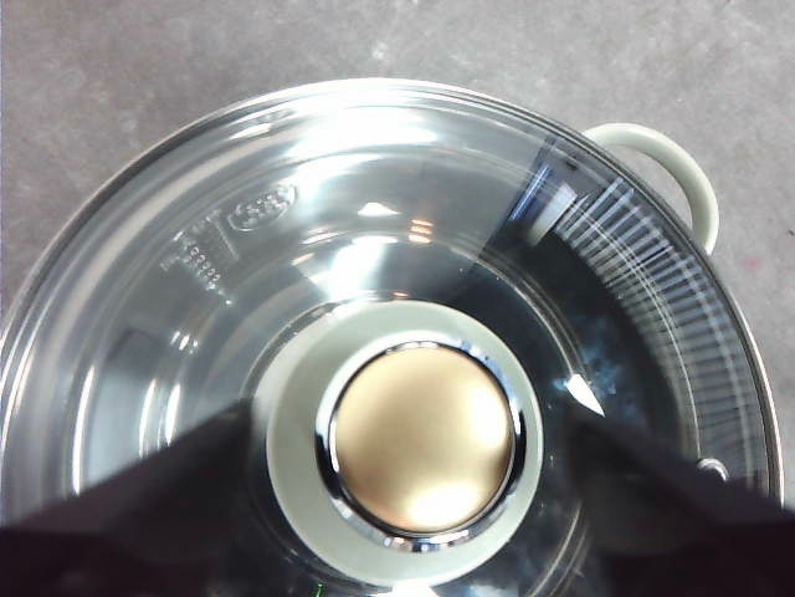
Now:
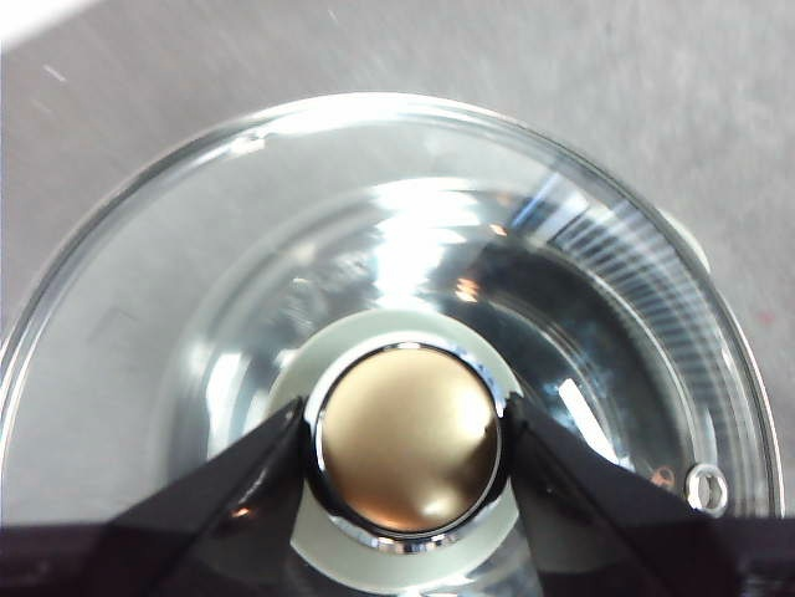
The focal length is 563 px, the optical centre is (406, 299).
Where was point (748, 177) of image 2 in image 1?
[738, 102]
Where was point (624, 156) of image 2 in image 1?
[603, 73]
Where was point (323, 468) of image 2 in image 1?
moved
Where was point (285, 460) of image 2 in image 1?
on the gripper
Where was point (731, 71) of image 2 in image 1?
out of view
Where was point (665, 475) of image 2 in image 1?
hidden
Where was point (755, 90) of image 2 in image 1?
[749, 1]
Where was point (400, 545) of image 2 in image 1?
moved
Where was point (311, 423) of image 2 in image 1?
moved
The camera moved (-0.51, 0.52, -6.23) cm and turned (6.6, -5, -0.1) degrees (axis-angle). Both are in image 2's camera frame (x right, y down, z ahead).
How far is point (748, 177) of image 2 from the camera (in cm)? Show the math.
In image 1: (738, 102)
Lens distortion: small
Without the rotation = (738, 102) rotated by (-6.6, 5, 0.1) degrees = (795, 164)
Parallax in x = 795 - 748 = 47 px
Pixels from centre = 795 - 406 = 389 px
Depth = (focal length × move right - pixels from centre × move ahead) / parallax = (563 × (-0.51) - 389 × (-6.23)) / 47 = (-287.13 - (-2423.47)) / 47 = 2136.34 / 47 = 45.5 cm
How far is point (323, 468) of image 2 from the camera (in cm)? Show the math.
In image 1: it moved, so can't triangulate
Estimated depth ≈ 11.2 cm
